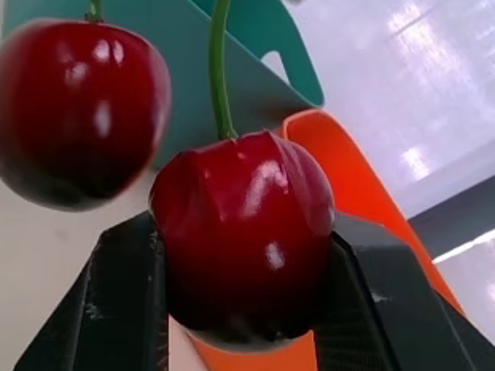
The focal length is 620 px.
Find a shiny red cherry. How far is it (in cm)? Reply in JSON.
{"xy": [78, 97], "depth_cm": 8.9}
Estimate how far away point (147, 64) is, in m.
0.097
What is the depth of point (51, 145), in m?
0.092
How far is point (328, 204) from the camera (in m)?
0.088
